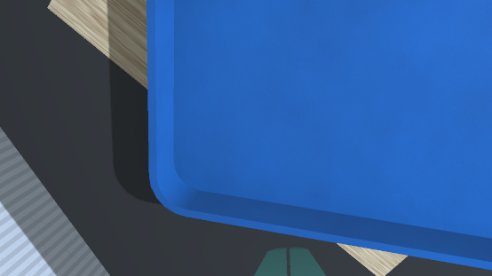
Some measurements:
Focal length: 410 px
Query: Please say distance from gripper finger tip until the tray at (386, 97). Answer in centimetres. Tell me briefly.
Result: Close to 12.3 cm.
Query: 6.8 cm forward along the gripper axis — would that still leave it short of pixel (238, 173)?
Result: Yes
Query: how much to move the arm left or right and up or down so it lines up with pixel (294, 49)
Answer in centimetres. Tell me briefly.
Result: 0.7 cm right and 1.1 cm up, then it's aligned.
Query: Is pixel (238, 173) located at the right of the gripper, in this picture?
Result: No
Query: Would moving the gripper 20 cm in its pointing direction leave it still before pixel (294, 49)?
Result: No
